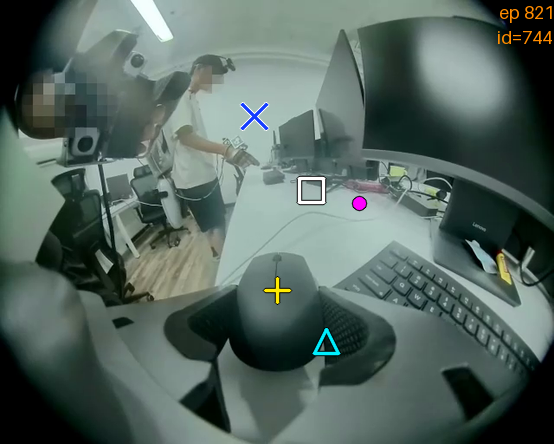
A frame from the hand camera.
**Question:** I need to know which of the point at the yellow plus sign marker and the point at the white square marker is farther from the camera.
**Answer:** point at the white square marker

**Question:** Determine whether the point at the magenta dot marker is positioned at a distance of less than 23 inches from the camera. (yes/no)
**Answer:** Yes.

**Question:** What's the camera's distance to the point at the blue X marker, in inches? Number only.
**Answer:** 79.5

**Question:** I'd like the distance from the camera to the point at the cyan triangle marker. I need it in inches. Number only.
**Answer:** 2.0

